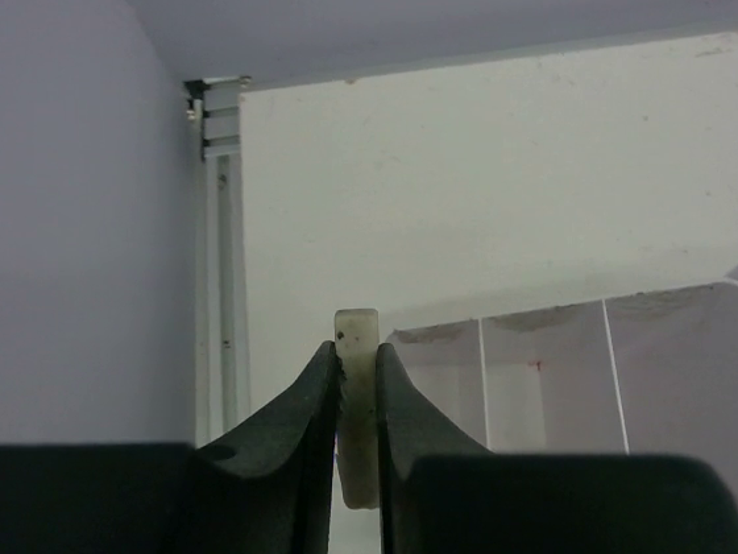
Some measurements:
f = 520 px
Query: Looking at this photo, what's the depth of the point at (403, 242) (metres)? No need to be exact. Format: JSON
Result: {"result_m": 0.36}
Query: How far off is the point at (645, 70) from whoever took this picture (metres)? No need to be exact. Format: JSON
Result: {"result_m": 0.40}
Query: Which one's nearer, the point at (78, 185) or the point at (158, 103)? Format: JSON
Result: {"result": "point at (78, 185)"}
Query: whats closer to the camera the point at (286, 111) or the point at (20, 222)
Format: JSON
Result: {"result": "point at (20, 222)"}
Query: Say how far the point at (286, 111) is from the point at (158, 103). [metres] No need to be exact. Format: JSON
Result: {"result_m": 0.10}
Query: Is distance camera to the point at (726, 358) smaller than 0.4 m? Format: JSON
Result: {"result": true}
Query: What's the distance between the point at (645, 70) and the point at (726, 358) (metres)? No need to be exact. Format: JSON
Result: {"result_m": 0.29}
